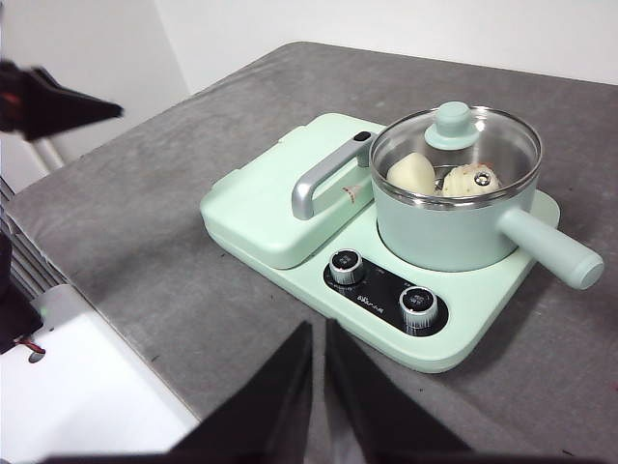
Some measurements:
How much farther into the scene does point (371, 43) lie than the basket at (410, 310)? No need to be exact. basket not visible
